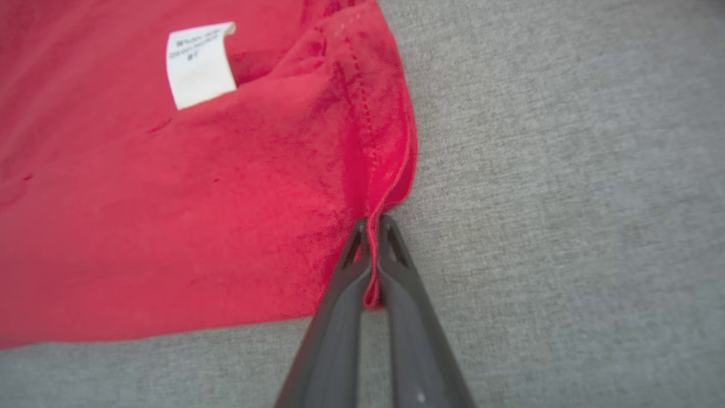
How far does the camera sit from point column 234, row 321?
10.3 cm

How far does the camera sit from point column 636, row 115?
9.1 cm

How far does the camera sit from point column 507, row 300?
8.8 cm

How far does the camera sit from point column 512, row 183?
9.4 cm

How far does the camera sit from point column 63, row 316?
11.7 cm

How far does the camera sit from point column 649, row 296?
8.1 cm

